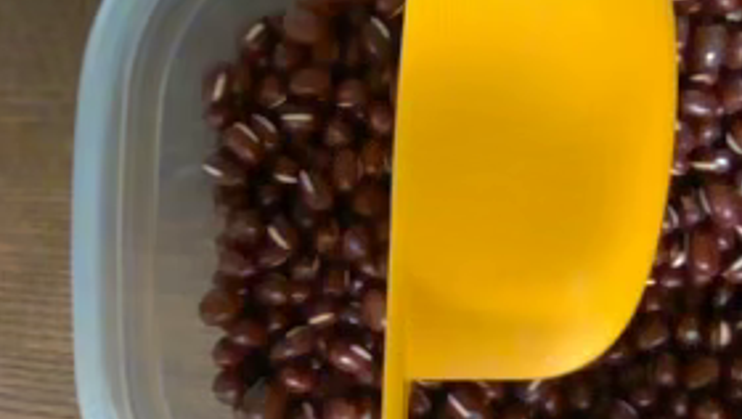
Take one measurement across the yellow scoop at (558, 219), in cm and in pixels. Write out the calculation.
Real size ≈ 3.1 cm
Edge pixels: (392, 209), (657, 226)
Size in the image = √((657 - 392)² + (226 - 209)²) = 266 px
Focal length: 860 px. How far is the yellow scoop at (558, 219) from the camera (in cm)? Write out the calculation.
Distance from the camera = focal length · real size / size in the image = 860 · 3.1 / 266 = 10.0 cm
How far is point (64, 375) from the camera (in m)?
0.206
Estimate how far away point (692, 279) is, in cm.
16.1
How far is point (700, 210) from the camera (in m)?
0.157
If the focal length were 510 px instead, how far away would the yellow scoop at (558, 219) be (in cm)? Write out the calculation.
Distance from the camera = focal length · real size / size in the image = 510 · 3.1 / 266 = 5.9 cm
